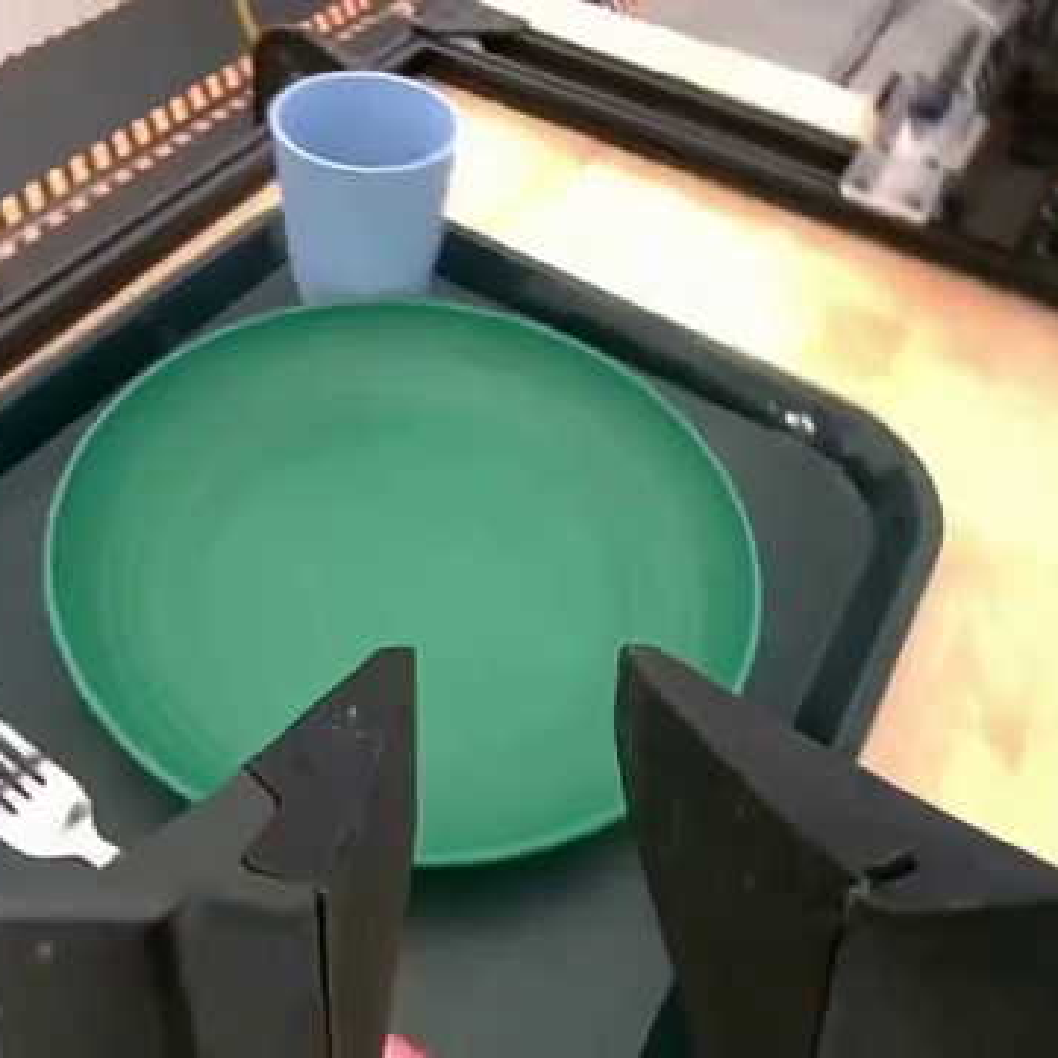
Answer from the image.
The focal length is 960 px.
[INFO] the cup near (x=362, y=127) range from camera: 17 inches.
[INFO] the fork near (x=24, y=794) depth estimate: 12 inches.
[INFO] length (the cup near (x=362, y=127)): 4 inches.
